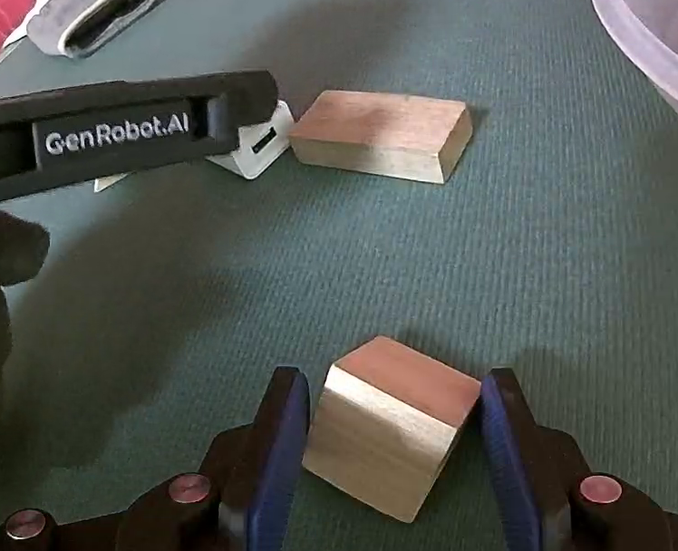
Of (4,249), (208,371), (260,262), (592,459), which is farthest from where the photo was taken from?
(260,262)

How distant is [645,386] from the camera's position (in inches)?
4.52

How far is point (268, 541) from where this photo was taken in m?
0.079

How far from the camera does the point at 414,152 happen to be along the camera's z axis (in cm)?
16.9

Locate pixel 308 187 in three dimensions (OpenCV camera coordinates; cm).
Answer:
(-1.1, -3.1, 19.4)

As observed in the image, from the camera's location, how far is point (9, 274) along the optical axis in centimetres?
14.1

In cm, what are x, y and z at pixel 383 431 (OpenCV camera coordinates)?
(0.9, 3.2, 11.3)

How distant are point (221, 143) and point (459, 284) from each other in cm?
7.3

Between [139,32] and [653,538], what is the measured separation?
0.410m

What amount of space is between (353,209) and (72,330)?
11.2cm

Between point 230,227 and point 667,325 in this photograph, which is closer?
point 667,325

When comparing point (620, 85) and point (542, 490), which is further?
point (620, 85)

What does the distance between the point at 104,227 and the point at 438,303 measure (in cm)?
14.7

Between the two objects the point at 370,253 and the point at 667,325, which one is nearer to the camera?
the point at 667,325

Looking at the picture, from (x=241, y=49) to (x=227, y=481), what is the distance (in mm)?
255

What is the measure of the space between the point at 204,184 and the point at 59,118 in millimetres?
113

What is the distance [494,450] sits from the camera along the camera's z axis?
0.099 m

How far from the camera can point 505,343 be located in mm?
135

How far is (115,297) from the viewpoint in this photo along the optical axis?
0.629 feet

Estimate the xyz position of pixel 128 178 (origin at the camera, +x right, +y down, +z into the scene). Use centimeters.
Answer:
(-9.6, -4.3, 23.9)

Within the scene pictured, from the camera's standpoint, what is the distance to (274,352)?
0.512ft

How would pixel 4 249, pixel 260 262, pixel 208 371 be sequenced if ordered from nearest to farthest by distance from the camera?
pixel 4 249
pixel 208 371
pixel 260 262

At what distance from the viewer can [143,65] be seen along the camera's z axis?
31.6 centimetres
